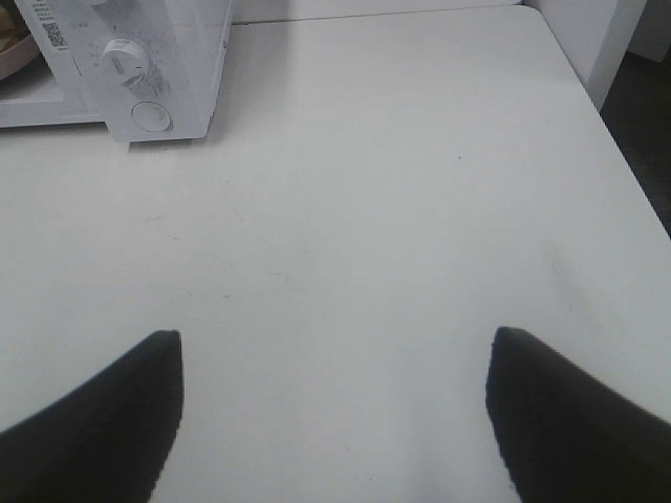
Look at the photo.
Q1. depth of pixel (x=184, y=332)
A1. Roughly 40 cm.

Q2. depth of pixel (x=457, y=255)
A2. Roughly 43 cm.

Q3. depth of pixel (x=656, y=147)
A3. Roughly 144 cm.

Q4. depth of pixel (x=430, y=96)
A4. Roughly 58 cm.

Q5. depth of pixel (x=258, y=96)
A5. Roughly 59 cm.

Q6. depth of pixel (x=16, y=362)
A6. Roughly 39 cm.

